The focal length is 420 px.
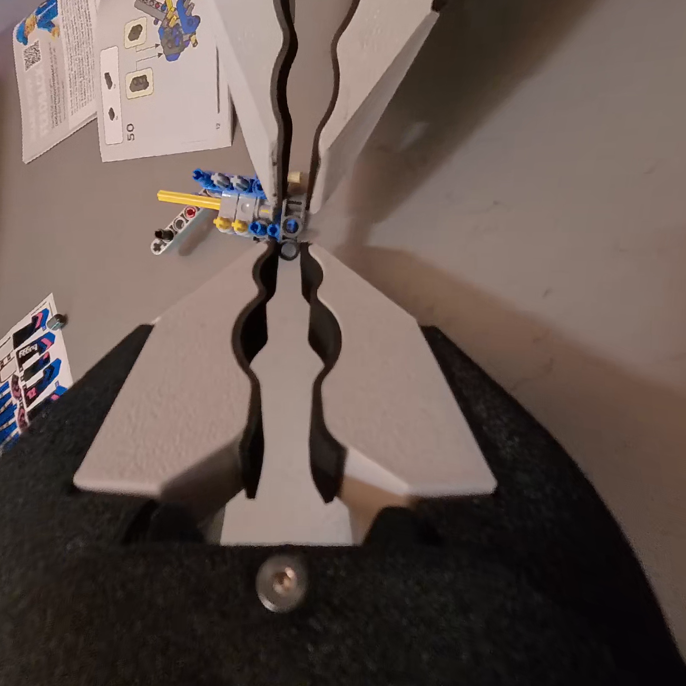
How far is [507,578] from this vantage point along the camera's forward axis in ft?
0.191

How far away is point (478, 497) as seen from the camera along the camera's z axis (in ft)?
0.231

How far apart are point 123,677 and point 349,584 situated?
25 millimetres

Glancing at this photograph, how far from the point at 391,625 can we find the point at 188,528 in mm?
28

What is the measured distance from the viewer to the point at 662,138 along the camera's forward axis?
139 millimetres

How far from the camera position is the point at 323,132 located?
0.117 metres

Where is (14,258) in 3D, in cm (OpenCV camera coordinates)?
(-23.3, -5.9, 26.4)

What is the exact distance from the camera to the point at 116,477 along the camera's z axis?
0.064 meters

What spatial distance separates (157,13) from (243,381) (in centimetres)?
23.7

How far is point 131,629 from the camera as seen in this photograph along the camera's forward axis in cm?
4.8

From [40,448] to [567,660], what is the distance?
0.246 feet

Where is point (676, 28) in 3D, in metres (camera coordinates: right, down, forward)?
(0.104, -0.101, 0.139)

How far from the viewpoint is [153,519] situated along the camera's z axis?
0.201 feet

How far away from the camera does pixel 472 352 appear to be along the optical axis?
0.154m

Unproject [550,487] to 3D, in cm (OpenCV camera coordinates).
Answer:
(3.0, 2.1, 7.3)

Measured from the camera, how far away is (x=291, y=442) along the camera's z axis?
0.578 feet
